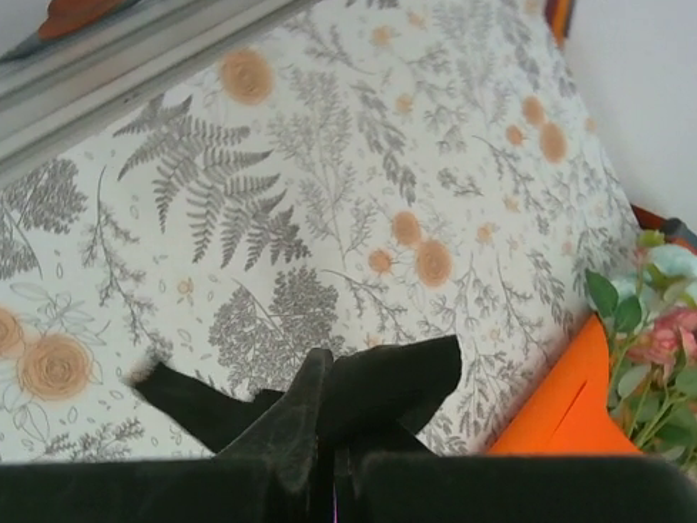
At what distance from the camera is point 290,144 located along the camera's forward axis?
0.425 meters

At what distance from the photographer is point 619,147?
0.633m

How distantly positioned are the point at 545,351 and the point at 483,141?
215mm

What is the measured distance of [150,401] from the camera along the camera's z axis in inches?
14.15

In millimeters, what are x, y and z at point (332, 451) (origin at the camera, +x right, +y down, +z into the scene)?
(-2, 29, 82)

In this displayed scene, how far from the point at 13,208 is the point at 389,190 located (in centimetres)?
27.6

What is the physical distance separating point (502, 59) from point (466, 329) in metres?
0.262

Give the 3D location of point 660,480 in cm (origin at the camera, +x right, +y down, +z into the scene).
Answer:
(1.8, 1.3, 3.2)

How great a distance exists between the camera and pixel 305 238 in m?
0.427

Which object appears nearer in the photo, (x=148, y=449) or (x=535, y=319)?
(x=148, y=449)

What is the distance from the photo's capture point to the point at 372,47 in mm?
471

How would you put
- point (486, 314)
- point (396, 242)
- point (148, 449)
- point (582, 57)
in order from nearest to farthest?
point (148, 449) → point (396, 242) → point (486, 314) → point (582, 57)

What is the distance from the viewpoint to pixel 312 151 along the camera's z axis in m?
0.435

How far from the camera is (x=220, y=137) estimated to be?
15.61 inches

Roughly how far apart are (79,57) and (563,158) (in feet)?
1.501

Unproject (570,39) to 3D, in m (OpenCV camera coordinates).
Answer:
(0.232, -0.231, 0.600)

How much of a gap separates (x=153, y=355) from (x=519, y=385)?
347mm

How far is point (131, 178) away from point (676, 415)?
585 mm

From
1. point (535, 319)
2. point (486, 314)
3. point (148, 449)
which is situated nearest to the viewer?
point (148, 449)

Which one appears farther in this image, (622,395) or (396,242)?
(622,395)

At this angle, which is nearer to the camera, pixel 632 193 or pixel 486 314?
pixel 486 314

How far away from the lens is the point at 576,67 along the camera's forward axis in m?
0.613

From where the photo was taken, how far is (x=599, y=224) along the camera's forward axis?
613 millimetres
